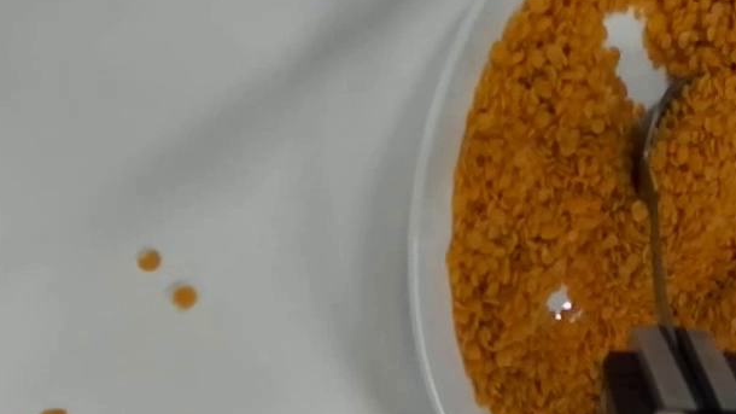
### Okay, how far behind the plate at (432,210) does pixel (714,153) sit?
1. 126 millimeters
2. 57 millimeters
2

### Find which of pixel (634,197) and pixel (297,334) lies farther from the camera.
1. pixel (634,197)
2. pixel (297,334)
1

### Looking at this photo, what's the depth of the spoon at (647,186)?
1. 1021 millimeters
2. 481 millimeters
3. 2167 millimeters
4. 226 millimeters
4

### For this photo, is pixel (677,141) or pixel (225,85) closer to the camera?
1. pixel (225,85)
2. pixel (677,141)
1

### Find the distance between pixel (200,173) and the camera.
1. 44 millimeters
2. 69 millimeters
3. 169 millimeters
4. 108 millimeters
3

